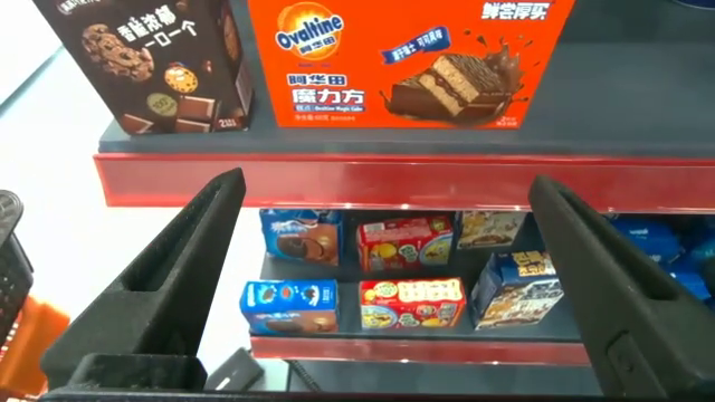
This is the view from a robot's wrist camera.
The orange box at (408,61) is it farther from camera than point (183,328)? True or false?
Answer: True.
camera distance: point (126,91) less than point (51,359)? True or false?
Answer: False.
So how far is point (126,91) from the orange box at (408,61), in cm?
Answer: Around 16.3 centimeters.
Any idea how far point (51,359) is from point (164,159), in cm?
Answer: Around 19.3 centimeters.
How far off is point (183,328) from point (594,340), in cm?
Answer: Around 10.0 centimeters.
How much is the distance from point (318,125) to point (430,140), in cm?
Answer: Around 7.2 centimeters.
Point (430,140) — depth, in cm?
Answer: Around 22.9 centimeters.
